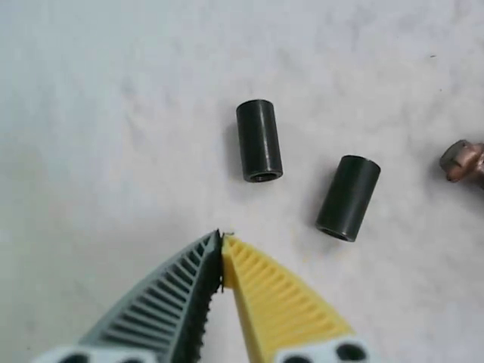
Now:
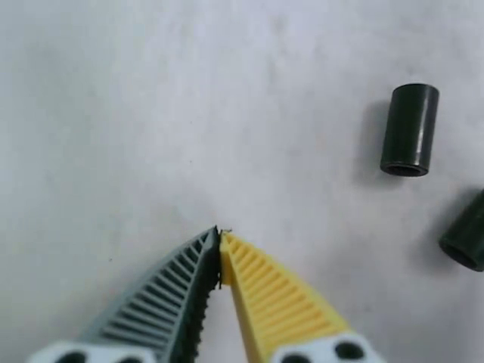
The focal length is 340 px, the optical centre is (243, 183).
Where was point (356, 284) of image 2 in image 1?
hidden
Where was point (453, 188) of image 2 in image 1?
[316, 177]
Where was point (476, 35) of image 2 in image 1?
[299, 42]
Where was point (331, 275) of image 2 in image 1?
hidden
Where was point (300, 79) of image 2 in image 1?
[162, 124]
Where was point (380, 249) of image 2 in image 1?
[271, 251]
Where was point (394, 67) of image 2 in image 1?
[238, 90]
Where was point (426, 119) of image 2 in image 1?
[266, 127]
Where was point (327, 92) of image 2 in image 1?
[188, 129]
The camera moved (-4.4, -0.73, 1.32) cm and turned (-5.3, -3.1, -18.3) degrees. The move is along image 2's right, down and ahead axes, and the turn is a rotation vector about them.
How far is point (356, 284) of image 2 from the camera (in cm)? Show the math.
Same point in image 1: hidden, so can't triangulate
Estimated depth ≈ 14.1 cm
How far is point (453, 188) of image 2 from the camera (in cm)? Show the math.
Same point in image 1: (316, 177)
Lens distortion: small
Without the rotation = (316, 177) rotated by (5.3, 3.1, 18.3) degrees = (339, 172)
Disparity in x = 339 - 453 = -114 px
Pixels from centre = 339 - 243 = 96 px
Depth = (focal length * move right - pixels from centre * move ahead) / disparity = (340 * (-4.4) - 96 * 1.32) / (-114) = (-1496 - 126.72) / (-114) = -1622.72 / (-114) = 14.2 cm
